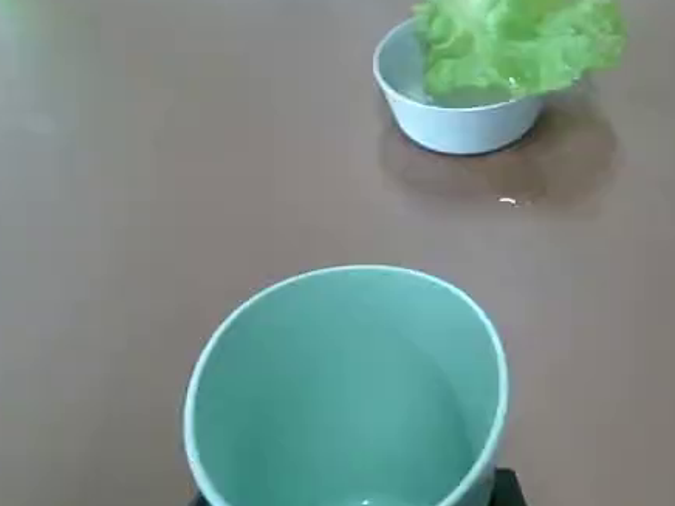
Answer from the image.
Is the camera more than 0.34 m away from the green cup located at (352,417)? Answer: No.
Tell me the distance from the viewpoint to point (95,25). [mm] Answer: 599 mm.
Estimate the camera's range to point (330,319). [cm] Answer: 15.1 cm.
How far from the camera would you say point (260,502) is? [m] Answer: 0.158 m.
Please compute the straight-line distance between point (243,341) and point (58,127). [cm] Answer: 41.7 cm.
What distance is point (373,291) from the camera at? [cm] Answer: 14.6 cm.
